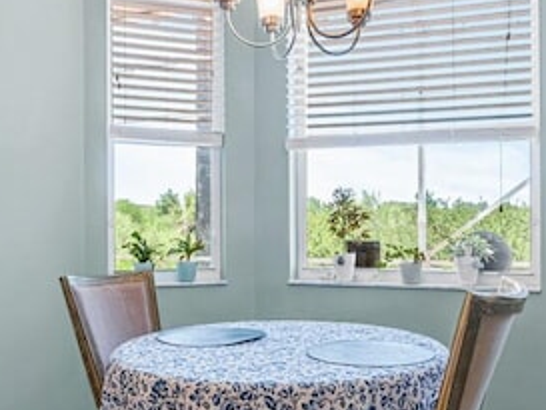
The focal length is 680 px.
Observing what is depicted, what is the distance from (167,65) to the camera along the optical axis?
12.1 feet

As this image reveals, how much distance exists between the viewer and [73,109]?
133 inches

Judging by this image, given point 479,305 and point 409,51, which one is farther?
point 409,51

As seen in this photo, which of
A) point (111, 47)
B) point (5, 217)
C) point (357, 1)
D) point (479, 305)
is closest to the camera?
point (479, 305)

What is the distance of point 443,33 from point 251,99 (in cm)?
107

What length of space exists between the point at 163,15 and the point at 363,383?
2.61 metres

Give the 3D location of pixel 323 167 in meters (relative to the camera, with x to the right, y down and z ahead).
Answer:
(0.27, -0.21, 3.67)

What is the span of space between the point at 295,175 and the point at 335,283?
63cm

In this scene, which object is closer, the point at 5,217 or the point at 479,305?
the point at 479,305

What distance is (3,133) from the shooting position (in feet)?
9.77

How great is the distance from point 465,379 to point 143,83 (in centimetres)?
252

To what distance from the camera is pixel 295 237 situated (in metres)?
3.67

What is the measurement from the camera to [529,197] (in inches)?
128

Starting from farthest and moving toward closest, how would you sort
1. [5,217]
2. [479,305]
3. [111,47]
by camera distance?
[111,47] > [5,217] > [479,305]

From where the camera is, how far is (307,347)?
6.98ft

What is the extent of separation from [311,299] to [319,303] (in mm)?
50

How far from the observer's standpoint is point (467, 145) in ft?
11.0

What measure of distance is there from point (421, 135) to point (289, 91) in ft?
2.47

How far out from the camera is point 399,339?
226 centimetres

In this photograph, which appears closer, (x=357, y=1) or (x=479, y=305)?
(x=479, y=305)

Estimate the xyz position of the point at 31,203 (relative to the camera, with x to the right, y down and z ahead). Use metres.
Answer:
(-1.12, -0.01, 3.12)

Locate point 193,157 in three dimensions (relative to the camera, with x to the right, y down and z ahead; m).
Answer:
(-0.44, -0.26, 3.73)

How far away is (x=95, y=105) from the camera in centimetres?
348
